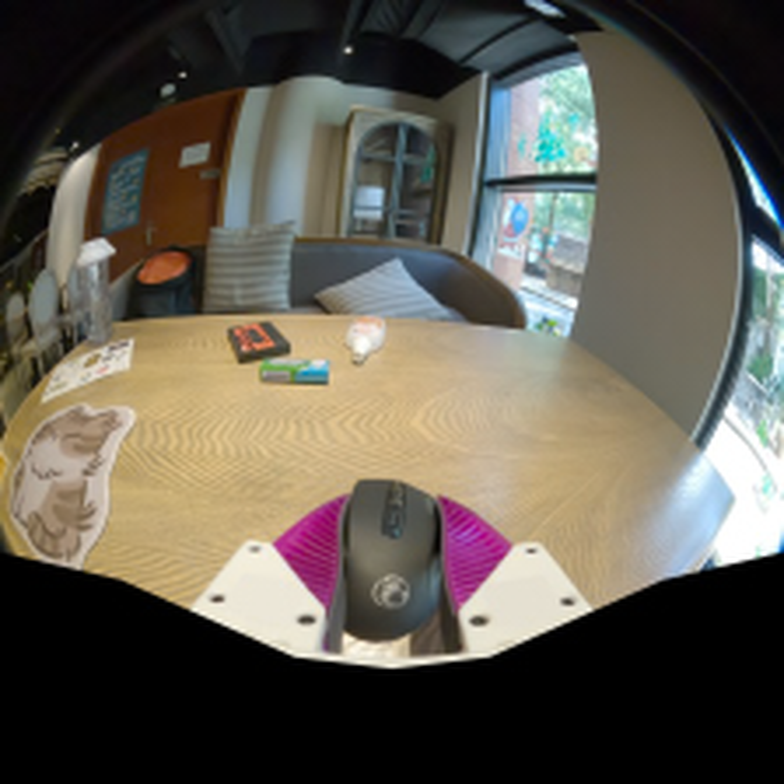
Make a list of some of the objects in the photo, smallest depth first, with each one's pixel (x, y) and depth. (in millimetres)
1. green box: [278, 369]; 353 mm
2. black and red box: [253, 341]; 419 mm
3. black backpack: [173, 295]; 994 mm
4. striped pillow: [246, 267]; 1176 mm
5. striped pillow: [390, 292]; 1274 mm
6. gray sofa: [316, 264]; 1327 mm
7. wooden display cabinet: [393, 162]; 1926 mm

